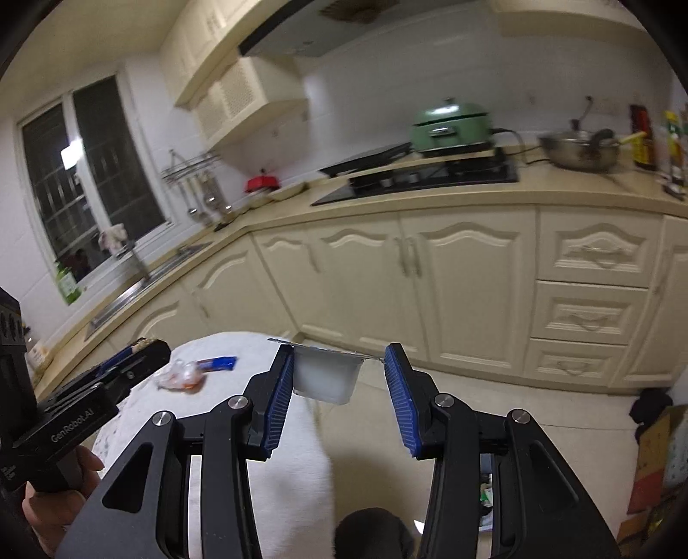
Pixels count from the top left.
Which is closer to the camera if you compare the plastic cup at (326, 376) and pixel (243, 83)?
[A] pixel (243, 83) [B] the plastic cup at (326, 376)
Answer: [B] the plastic cup at (326, 376)
Find which of pixel (253, 86) and pixel (240, 385) lies farther from the camera.
[A] pixel (240, 385) [B] pixel (253, 86)
Answer: [B] pixel (253, 86)
Pixel (453, 223) — depth?
[A] 2.146 metres [B] 1.162 metres [C] 0.630 metres
Answer: [C] 0.630 metres
Which is farther away in this picture, pixel (487, 295) or pixel (227, 358)?
[A] pixel (227, 358) [B] pixel (487, 295)
Answer: [B] pixel (487, 295)
Camera distance of pixel (334, 89)?
[A] 4.997 metres [B] 0.492 metres [C] 2.307 metres [D] 1.065 metres
Answer: [D] 1.065 metres
